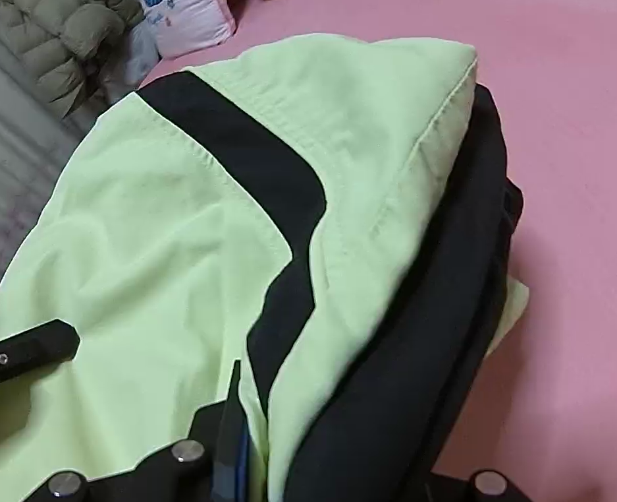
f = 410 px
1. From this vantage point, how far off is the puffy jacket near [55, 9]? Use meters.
1.003 meters.
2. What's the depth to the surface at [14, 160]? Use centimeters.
127.1 centimeters.
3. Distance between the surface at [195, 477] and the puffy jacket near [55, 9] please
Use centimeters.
154.0 centimeters.
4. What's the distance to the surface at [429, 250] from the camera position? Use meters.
0.086 meters.
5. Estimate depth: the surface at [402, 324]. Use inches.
3.0 inches.
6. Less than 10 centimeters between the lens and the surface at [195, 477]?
Yes.
